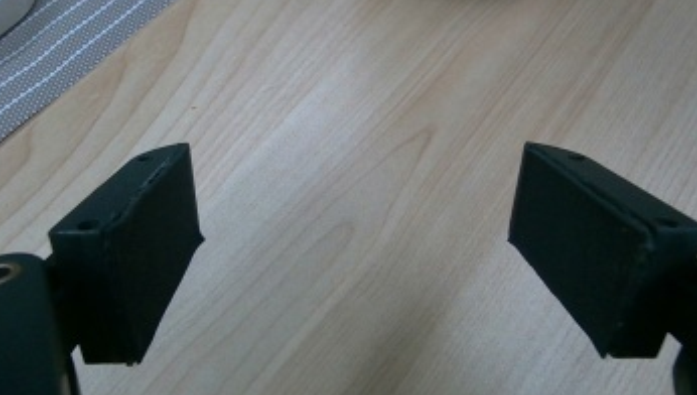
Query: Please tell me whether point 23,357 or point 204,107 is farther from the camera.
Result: point 204,107
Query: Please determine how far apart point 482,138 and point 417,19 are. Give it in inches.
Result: 2.6 in
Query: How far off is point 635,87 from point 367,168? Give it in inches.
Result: 4.5 in
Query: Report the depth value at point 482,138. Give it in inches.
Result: 6.7 in
